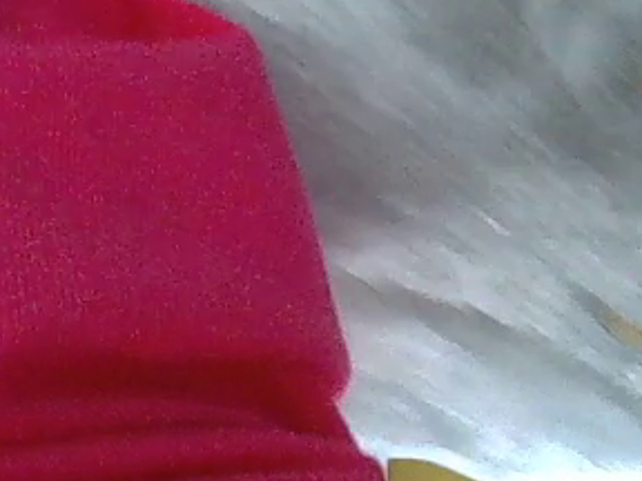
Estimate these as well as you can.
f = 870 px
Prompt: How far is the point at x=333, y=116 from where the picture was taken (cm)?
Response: ~14.0cm

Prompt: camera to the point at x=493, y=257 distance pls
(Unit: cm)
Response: ~13.9cm

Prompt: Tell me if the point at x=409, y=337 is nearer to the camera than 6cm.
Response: no

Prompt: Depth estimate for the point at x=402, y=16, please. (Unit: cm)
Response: ~13.3cm

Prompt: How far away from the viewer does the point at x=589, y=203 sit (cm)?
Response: ~13.3cm

